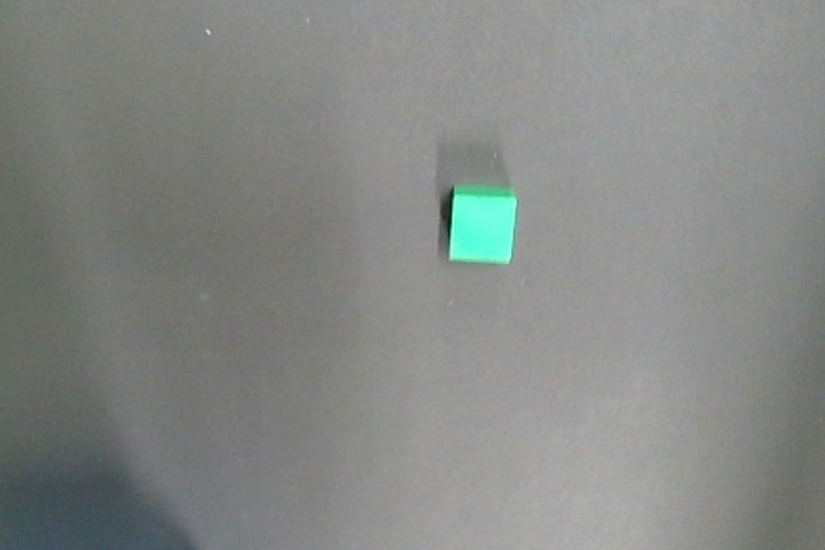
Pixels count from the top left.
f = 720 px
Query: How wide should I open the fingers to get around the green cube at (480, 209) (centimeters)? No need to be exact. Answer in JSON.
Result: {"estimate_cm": 4}
